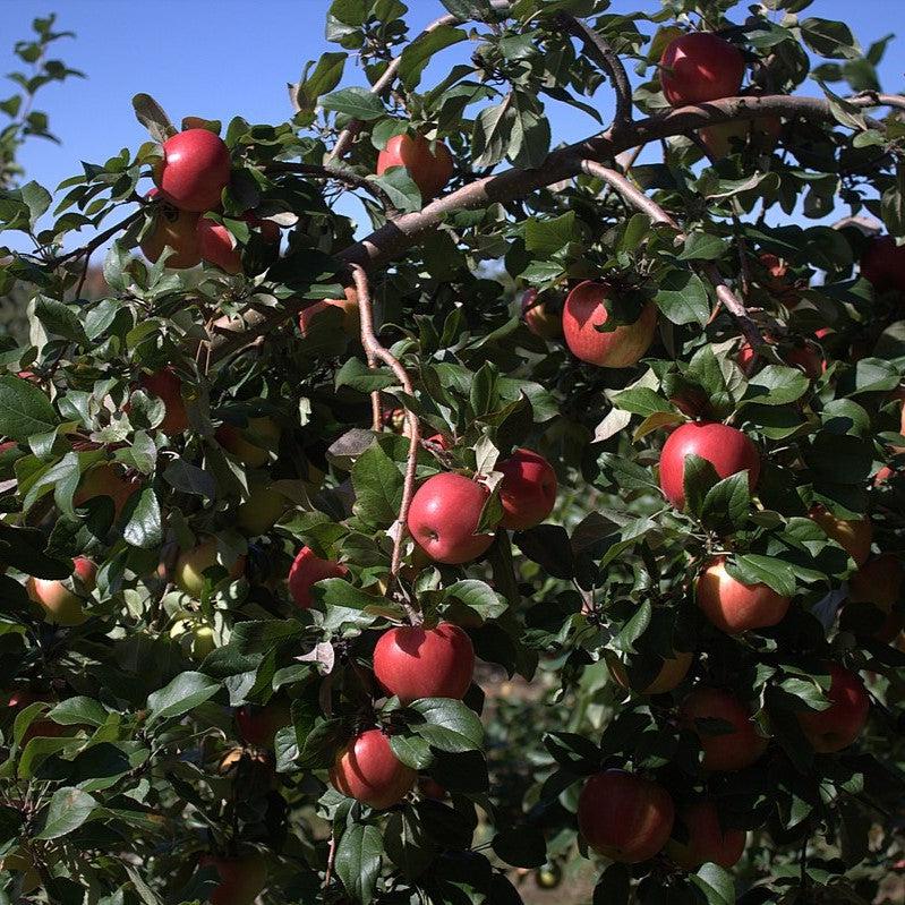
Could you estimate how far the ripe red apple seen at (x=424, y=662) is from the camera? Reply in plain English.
4.0 feet or so.

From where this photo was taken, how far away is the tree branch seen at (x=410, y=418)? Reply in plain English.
Roughly 4.2 feet from the viewpoint.

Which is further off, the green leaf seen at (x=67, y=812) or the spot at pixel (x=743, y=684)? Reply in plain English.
The spot at pixel (x=743, y=684), it's more distant.

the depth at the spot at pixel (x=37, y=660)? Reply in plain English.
It's roughly 5.0 feet from the lens.

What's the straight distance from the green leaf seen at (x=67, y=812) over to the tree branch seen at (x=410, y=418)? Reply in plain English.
Estimated: 1.3 feet.

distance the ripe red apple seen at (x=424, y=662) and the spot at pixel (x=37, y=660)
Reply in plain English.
Best guess: 1.6 feet.

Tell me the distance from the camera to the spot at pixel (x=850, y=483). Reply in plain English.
Depth: 4.4 feet.

